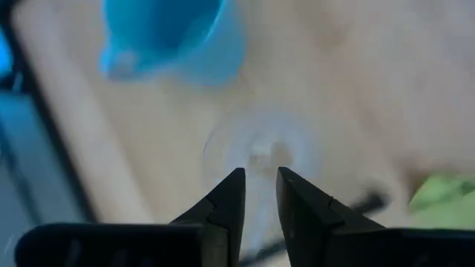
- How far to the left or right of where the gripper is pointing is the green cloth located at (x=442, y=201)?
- right 9.8in
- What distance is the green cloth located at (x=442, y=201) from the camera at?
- 11.9in
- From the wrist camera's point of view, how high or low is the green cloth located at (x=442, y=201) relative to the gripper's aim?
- down 5.0in
